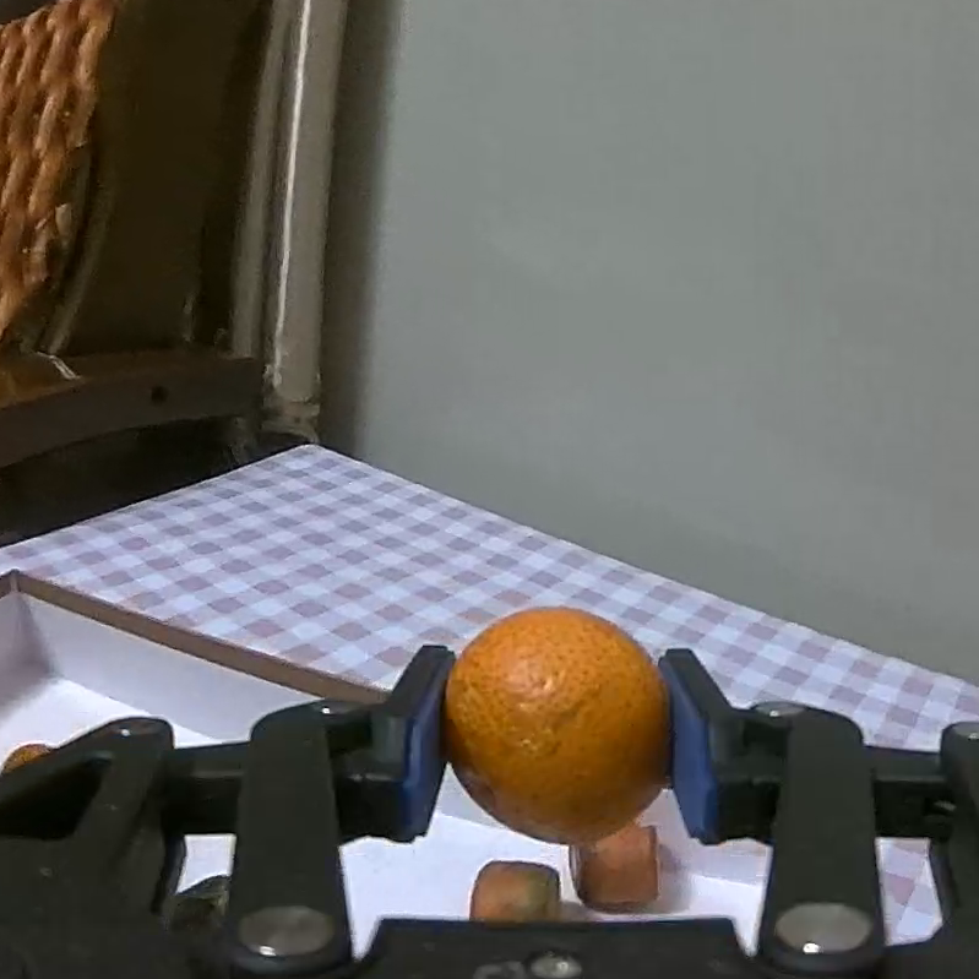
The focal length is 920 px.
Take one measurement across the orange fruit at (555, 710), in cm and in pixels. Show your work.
Physical size ≈ 3.3 cm
Endpoints: (555, 609), (555, 842)
Size in the image = 842 - 609 = 233 px
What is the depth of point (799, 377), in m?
0.504
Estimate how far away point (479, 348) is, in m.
0.630
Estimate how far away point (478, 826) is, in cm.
30.1
